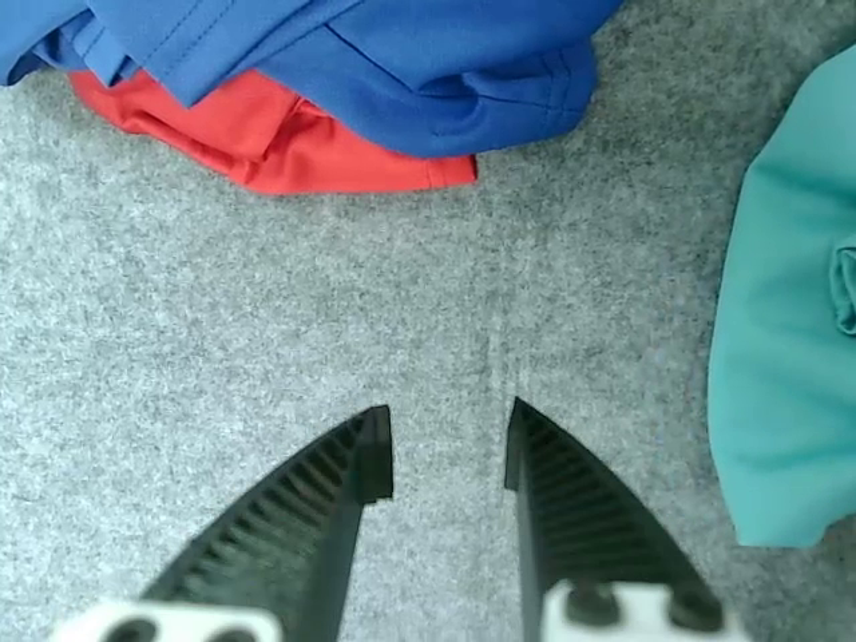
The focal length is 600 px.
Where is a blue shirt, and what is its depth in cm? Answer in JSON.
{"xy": [376, 55], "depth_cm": 17.6}
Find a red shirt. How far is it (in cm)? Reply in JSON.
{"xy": [294, 147], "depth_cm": 22.1}
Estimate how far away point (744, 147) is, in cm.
21.9
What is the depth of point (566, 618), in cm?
7.3
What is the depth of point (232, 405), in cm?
25.5
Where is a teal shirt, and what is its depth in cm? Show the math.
Position in the image: (789, 333)
Endpoints: (781, 121), (781, 546)
Apparent span = 546 - 121 = 425 px
Actual span: about 15.2 cm
Depth = focal length * actual span / apparent span = 600 * 15.2 / 425 = 21.5 cm
